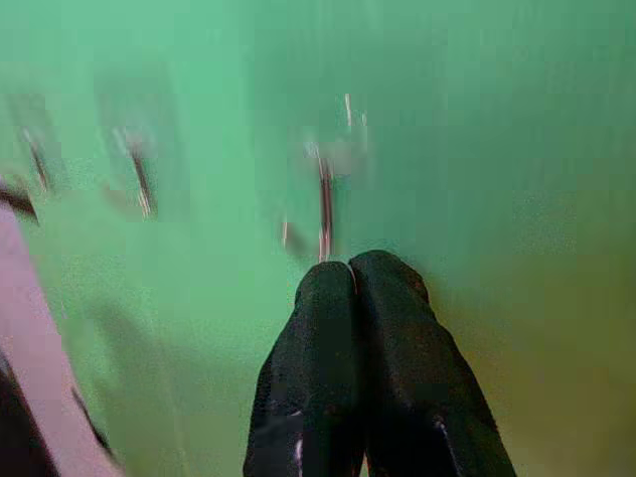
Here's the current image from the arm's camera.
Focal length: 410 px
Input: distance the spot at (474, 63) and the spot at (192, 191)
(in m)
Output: 0.100 m.
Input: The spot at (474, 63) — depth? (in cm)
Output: 7.3 cm.
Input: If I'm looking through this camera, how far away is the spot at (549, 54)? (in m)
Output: 0.066 m.
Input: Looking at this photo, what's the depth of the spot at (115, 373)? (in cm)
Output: 26.2 cm.
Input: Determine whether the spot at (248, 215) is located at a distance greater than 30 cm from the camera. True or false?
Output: False.
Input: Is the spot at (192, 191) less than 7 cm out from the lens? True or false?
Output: False.
